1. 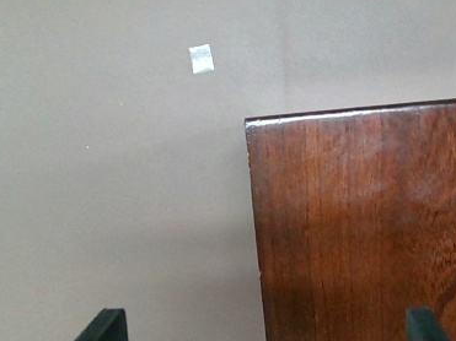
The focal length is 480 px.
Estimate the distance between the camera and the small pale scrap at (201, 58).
roughly 546 mm

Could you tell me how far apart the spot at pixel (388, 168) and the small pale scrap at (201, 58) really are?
roughly 289 mm

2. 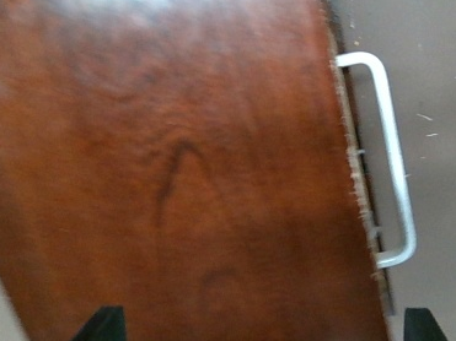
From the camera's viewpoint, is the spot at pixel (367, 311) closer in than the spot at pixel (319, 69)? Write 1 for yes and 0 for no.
0

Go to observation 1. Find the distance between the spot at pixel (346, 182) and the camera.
roughly 333 mm

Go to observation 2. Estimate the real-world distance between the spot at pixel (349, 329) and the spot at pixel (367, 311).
roughly 19 mm

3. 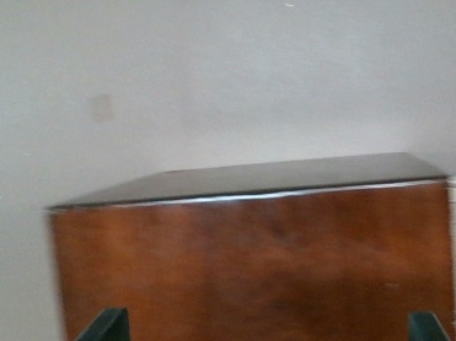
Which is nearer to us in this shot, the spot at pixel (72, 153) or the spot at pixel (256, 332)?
the spot at pixel (256, 332)

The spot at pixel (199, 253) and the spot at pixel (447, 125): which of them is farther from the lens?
the spot at pixel (447, 125)

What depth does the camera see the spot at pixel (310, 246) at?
roughly 288 mm

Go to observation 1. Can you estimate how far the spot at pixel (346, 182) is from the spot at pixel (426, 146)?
roughly 62 mm

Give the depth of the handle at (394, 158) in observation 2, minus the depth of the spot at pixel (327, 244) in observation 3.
55 mm

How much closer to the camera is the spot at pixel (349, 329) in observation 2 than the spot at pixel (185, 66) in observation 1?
224 mm

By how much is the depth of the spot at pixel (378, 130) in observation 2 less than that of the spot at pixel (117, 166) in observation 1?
83 mm

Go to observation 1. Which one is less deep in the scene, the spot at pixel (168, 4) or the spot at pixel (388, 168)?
the spot at pixel (388, 168)

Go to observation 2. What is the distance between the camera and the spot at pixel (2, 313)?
roughly 616 mm

